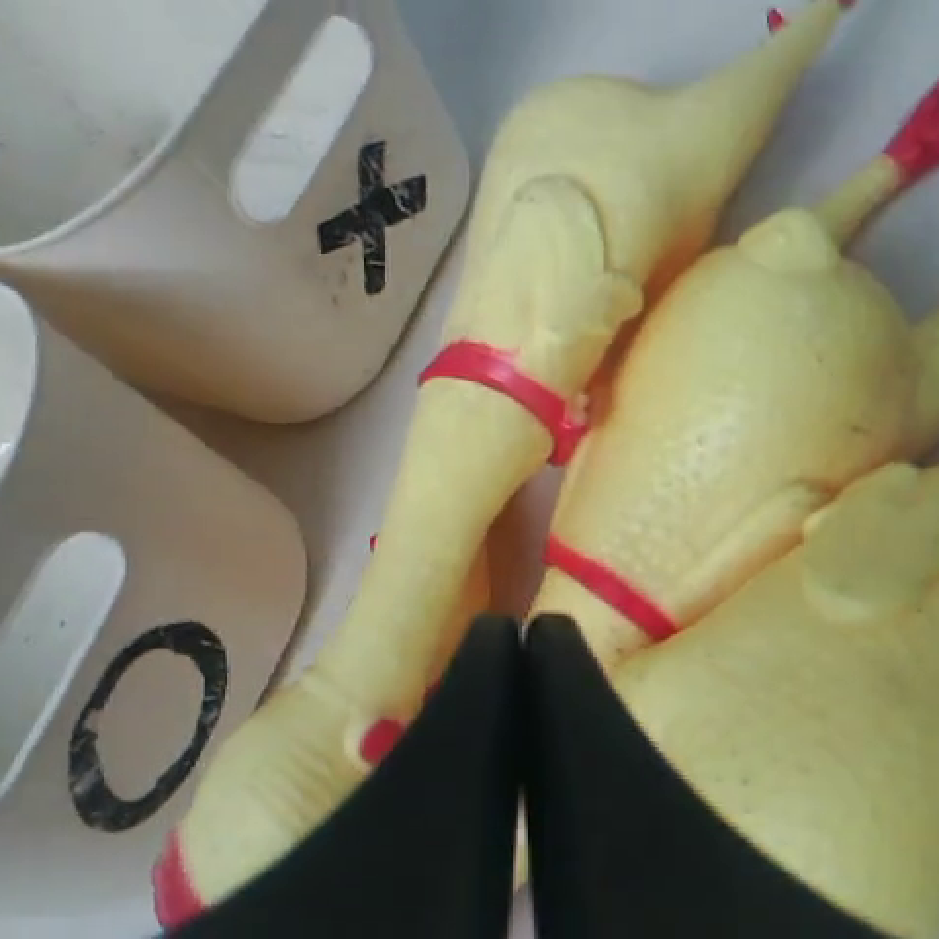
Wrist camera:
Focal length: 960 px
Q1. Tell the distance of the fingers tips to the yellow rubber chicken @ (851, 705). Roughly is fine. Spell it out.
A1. eleven centimetres

